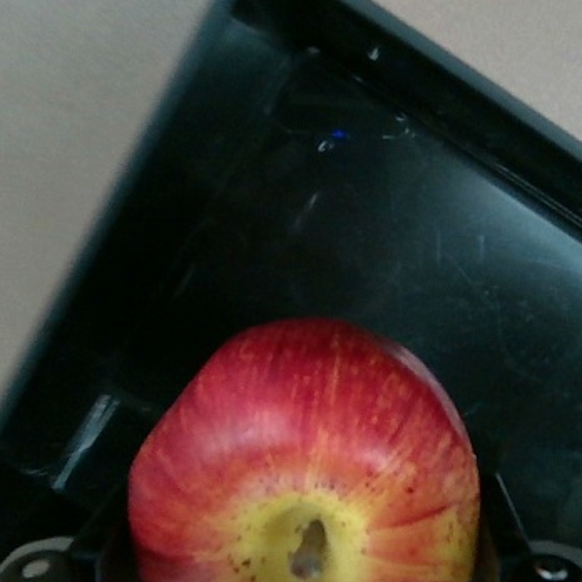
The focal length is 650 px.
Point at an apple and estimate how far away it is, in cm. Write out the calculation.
Position in the image: (305, 492)
Endpoints: (129, 494), (479, 494)
Apparent size = 479 - 129 = 350 px
Real size ≈ 6.9 cm
Depth = focal length × real size / apparent size = 650 × 6.9 / 350 = 12.8 cm
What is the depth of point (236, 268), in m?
0.26
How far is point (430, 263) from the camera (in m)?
0.26
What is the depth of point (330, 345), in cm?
13.2
